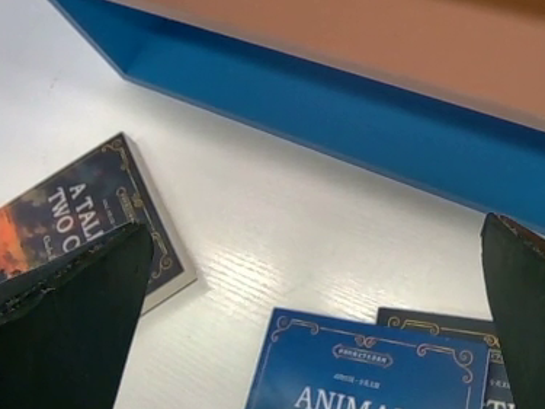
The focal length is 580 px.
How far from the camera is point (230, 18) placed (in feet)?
1.071

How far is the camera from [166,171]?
0.475 meters

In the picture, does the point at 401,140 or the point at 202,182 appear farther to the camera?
the point at 202,182

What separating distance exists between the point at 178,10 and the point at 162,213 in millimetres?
159

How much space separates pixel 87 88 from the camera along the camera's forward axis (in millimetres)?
536

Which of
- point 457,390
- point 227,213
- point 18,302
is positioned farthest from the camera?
point 227,213

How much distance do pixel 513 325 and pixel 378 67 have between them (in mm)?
190

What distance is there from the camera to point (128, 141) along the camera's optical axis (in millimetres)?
480

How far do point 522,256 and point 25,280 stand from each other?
94 millimetres

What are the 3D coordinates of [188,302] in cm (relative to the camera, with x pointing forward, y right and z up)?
(42.4, -5.9, -6.9)

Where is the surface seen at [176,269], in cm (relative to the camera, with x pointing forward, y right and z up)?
(41.0, -6.5, -4.4)

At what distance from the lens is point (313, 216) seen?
419 mm

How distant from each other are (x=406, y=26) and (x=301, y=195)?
17.3 cm

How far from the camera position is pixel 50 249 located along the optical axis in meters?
0.455

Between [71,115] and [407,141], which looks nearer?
[407,141]

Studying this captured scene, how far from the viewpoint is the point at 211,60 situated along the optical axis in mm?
497

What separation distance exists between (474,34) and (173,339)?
284mm

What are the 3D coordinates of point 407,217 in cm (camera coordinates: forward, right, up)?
(39.6, 9.5, -0.9)

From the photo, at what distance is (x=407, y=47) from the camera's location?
281 millimetres

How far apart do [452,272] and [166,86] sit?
28.6 centimetres

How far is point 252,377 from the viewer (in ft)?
1.273

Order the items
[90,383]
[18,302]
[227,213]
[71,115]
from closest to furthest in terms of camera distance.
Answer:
[18,302] → [90,383] → [227,213] → [71,115]

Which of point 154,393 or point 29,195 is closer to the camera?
point 154,393
